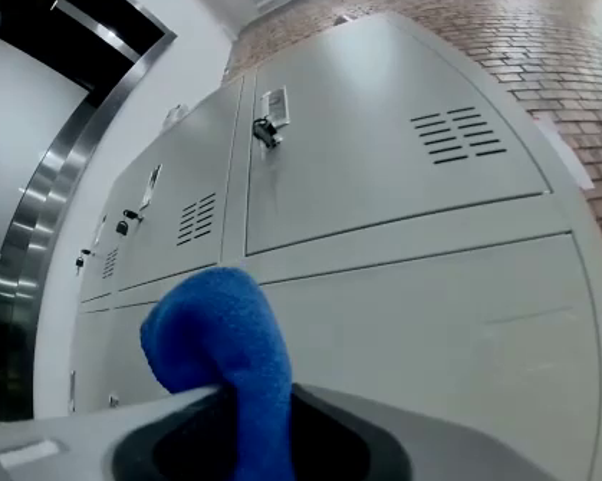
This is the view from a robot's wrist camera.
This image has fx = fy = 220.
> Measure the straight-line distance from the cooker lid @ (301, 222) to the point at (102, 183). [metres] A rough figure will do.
No cooker lid visible
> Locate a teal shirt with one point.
No teal shirt visible
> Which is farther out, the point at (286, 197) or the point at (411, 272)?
point at (286, 197)
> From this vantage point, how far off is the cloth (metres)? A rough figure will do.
0.08
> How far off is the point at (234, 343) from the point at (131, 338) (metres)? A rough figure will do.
0.27
